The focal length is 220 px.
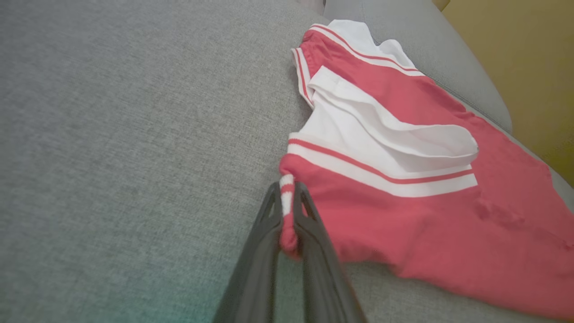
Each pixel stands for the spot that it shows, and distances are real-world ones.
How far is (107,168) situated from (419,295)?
18.1 cm

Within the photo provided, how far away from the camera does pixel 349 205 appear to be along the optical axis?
0.121 m

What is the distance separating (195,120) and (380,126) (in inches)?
5.01

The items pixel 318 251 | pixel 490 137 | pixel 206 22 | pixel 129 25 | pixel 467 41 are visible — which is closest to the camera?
pixel 318 251

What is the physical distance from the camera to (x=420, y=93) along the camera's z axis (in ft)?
0.790

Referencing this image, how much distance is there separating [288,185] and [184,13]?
0.551 feet

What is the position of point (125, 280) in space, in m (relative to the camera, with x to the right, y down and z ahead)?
(-0.063, 0.043, 0.083)

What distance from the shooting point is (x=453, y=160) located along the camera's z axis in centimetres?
14.3

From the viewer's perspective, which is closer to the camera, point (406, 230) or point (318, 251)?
point (318, 251)

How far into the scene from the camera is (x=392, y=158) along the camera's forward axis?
155mm

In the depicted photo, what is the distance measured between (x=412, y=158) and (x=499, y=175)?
159mm

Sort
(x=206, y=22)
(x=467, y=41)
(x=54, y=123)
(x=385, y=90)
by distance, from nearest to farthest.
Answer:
1. (x=54, y=123)
2. (x=206, y=22)
3. (x=385, y=90)
4. (x=467, y=41)

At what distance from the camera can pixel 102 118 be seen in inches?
4.11

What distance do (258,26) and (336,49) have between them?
0.254ft

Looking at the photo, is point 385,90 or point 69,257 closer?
point 69,257

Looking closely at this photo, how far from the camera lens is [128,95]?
0.377 feet

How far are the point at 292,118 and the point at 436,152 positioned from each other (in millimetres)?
102

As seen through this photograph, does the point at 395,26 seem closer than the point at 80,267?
No

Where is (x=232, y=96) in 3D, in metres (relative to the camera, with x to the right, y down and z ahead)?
(-0.036, -0.048, 0.141)

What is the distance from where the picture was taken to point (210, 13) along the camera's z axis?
17.9cm

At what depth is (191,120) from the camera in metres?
0.122

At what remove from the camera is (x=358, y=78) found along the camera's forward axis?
0.202 meters

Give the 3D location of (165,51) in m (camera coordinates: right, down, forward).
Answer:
(-0.079, -0.077, 0.139)
